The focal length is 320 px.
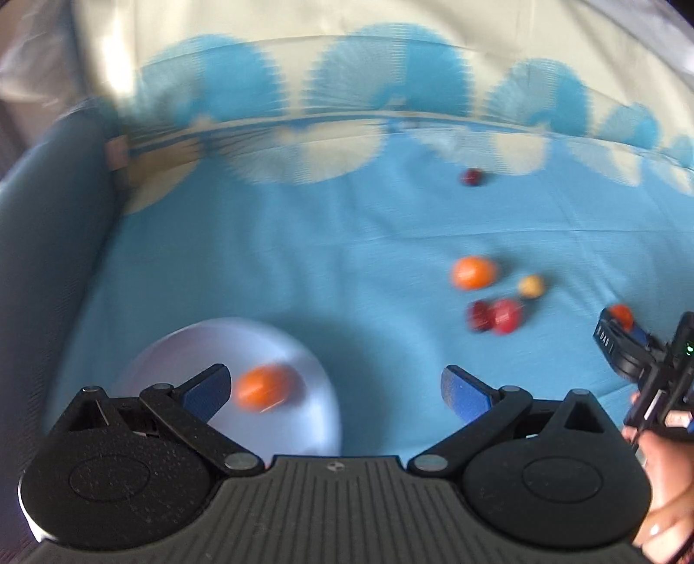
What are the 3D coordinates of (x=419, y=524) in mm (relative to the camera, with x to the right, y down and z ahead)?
(14, 40, 43)

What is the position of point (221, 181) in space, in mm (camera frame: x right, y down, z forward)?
(-166, -154, 424)

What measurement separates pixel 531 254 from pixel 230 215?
370 millimetres

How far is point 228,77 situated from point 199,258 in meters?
0.28

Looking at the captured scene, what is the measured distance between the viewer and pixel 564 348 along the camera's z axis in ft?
0.86

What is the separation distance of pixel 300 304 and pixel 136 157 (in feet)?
1.31

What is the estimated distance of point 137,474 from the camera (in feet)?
0.16

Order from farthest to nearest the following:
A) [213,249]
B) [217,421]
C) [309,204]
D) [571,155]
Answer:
[571,155] > [309,204] > [213,249] > [217,421]

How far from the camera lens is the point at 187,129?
16.81 inches

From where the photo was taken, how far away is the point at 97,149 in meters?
0.36

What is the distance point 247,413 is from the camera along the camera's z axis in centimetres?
24.7

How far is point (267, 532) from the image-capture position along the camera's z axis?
0.04 m

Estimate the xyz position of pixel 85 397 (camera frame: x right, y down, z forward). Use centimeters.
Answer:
(-8.0, 3.4, 7.5)

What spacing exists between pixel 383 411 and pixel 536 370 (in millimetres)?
152

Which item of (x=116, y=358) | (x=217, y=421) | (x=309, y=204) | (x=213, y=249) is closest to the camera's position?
(x=217, y=421)

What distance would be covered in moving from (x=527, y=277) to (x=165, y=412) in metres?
0.34

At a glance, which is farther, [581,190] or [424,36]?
[581,190]

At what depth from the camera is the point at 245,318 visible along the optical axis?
308 millimetres

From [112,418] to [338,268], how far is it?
0.28 meters

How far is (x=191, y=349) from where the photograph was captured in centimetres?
26.7

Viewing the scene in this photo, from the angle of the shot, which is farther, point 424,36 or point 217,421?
point 424,36

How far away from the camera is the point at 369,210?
0.38 m

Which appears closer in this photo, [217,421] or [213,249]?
[217,421]
